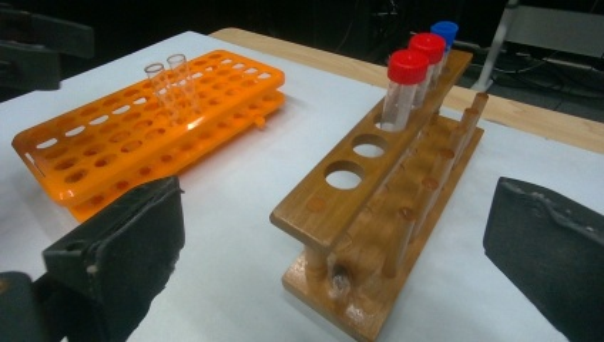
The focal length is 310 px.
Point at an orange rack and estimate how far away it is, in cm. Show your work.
Location: (120, 143)
Endpoints: (41, 182), (270, 67)
Apparent size = sqrt((270 - 41)^2 + (182 - 67)^2) = 256 px
True size ≈ 23.8 cm
Distance = focal length * true size / apparent size = 310 * 23.8 / 256 = 28.8 cm
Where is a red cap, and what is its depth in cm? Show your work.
Location: (408, 63)
Endpoints: (388, 63), (425, 70)
Apparent size = sqrt((425 - 388)^2 + (70 - 63)^2) = 38 px
True size ≈ 1.9 cm
Distance = focal length * true size / apparent size = 310 * 1.9 / 38 = 15.5 cm
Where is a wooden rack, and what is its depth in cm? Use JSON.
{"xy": [363, 237], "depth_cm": 22.3}
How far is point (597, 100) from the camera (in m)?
1.434
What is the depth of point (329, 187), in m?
0.165
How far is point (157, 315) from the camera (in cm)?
20.5
